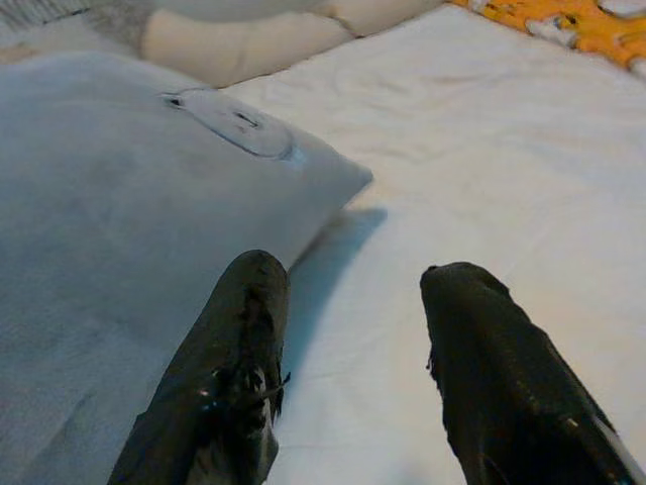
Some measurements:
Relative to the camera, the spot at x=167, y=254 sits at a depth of 192 mm.
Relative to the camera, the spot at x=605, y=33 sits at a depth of 467 mm.
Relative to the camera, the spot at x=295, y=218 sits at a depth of 267 mm.
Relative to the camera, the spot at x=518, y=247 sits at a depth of 265 mm.
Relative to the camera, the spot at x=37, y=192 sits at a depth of 171 mm.
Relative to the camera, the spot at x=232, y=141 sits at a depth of 257 mm.
